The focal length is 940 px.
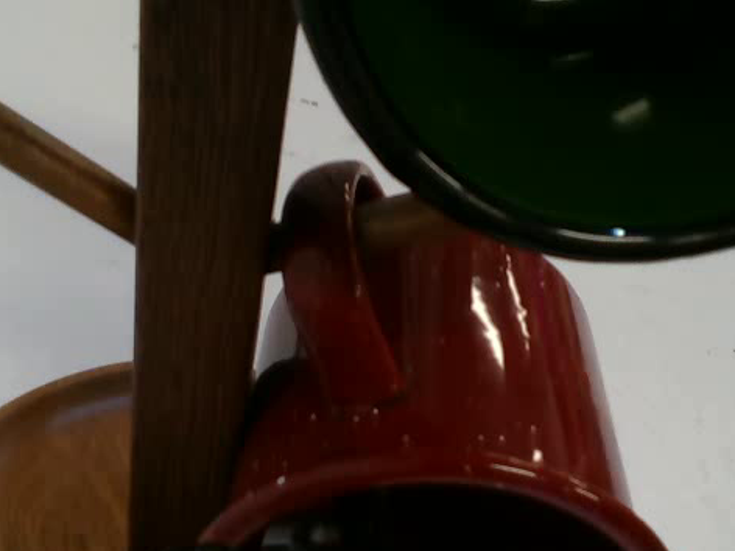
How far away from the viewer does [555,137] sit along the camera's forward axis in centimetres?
13.5

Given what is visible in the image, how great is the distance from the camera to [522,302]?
0.201 metres

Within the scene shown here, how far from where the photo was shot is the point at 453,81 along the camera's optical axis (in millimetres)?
137

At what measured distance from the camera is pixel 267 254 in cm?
17.1

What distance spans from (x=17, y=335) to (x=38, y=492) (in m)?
0.087

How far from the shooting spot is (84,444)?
0.949ft

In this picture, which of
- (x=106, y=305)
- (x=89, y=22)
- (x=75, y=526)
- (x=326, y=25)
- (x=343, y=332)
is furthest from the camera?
(x=89, y=22)

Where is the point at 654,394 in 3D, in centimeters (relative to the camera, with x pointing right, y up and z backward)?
(11.5, -4.8, -37.0)

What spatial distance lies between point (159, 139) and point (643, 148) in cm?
7.3

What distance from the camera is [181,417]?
189mm

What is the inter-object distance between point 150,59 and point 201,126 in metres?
0.012

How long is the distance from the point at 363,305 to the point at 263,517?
0.138ft

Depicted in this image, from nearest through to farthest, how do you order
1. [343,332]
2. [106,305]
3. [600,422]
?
[343,332], [600,422], [106,305]

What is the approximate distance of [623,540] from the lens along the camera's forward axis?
16.9 centimetres

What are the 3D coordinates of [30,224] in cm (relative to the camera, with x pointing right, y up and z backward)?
(-13.5, 2.0, -38.9)

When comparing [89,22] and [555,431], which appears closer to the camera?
[555,431]

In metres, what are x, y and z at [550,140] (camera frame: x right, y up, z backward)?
(0.026, 0.019, -0.134)

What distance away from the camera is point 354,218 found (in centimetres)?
17.4

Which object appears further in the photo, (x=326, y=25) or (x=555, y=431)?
(x=555, y=431)

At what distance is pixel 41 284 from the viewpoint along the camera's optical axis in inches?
14.38

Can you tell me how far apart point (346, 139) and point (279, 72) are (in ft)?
1.094

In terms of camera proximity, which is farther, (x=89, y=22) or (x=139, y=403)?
(x=89, y=22)

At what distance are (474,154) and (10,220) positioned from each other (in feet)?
1.008
